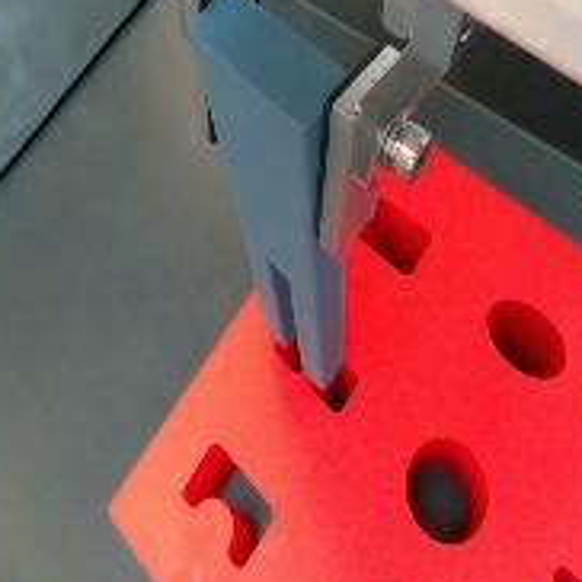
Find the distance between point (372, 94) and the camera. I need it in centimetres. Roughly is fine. Depth: 10 centimetres.
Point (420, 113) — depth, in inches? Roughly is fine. 14 inches from the camera.
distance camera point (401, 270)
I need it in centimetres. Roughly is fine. About 32 centimetres from the camera.
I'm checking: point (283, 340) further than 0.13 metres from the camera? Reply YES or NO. YES
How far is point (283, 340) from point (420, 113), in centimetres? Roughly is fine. approx 18 centimetres
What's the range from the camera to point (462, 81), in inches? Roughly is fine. Around 14 inches.
